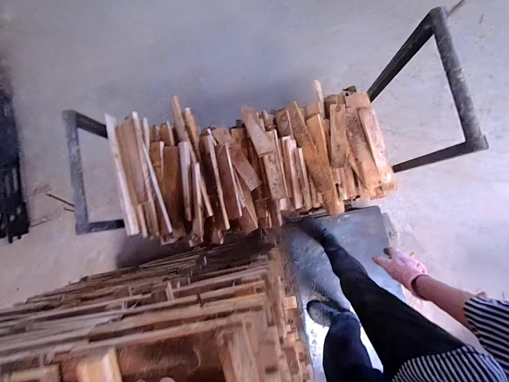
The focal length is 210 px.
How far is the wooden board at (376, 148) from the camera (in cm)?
96.2
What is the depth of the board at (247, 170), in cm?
96.3
